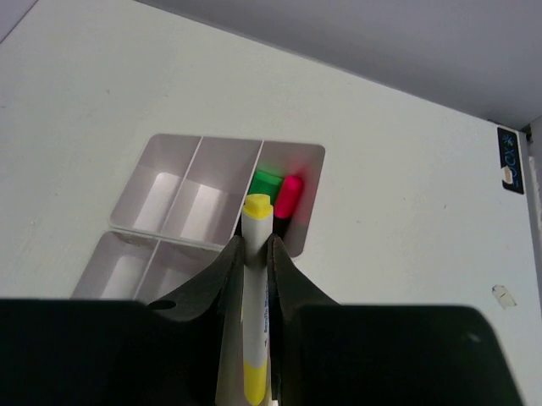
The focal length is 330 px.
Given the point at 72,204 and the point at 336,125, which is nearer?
the point at 72,204

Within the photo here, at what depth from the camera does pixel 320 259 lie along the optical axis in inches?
14.16

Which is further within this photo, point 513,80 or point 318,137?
point 513,80

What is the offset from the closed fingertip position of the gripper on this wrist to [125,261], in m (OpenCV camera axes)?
(-0.132, 0.035, 0.164)

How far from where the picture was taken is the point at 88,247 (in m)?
0.314

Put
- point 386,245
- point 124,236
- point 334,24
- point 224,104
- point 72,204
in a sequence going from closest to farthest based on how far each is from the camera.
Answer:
point 124,236 → point 72,204 → point 386,245 → point 224,104 → point 334,24

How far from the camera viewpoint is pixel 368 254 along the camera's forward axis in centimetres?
37.4

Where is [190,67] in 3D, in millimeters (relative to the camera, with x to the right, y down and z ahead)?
(-103, -180, 422)

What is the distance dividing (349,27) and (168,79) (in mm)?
263

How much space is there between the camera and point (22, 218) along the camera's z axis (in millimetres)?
312

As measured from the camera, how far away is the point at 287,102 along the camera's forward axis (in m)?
0.432

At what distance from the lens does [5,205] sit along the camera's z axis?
31.3cm

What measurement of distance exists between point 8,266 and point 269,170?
25.0 centimetres

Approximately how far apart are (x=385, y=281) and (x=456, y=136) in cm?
25.5

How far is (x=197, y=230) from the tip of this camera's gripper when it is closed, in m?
0.204

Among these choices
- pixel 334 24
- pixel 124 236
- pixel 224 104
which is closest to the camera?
pixel 124 236

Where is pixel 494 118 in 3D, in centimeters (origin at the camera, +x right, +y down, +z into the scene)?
(37.2, -14.9, 54.8)

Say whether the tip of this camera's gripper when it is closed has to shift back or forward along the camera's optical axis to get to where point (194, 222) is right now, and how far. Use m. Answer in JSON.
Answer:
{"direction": "forward", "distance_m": 0.194}

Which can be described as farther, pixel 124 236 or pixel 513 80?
pixel 513 80

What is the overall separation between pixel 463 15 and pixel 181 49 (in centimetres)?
36.4

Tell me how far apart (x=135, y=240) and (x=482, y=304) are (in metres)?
0.381

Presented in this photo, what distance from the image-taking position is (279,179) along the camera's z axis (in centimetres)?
29.8

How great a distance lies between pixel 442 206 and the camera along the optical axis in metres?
0.421

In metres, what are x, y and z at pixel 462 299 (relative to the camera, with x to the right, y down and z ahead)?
(0.220, 0.106, 0.377)

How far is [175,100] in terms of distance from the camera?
39.8 centimetres

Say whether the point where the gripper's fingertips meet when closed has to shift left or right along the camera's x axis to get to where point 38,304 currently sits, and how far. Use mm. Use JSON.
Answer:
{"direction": "left", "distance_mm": 18}

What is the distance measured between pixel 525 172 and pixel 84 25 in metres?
0.641
